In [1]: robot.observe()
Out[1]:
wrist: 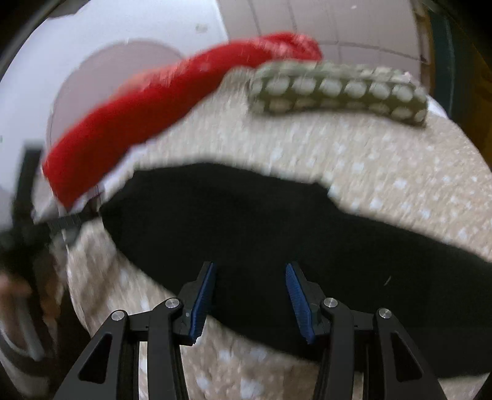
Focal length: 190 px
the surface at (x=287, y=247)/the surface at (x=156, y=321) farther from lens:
The surface at (x=287, y=247).
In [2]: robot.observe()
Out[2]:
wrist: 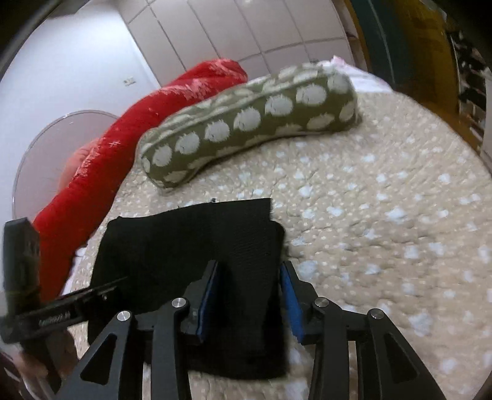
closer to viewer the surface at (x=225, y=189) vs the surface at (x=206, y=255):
The surface at (x=206, y=255).
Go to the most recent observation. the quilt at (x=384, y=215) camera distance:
13.9 centimeters.
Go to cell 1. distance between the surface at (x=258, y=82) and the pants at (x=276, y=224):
32.1 centimeters.
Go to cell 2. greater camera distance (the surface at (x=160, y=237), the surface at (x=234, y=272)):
The surface at (x=160, y=237).
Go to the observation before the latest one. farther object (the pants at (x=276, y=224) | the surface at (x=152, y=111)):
The surface at (x=152, y=111).
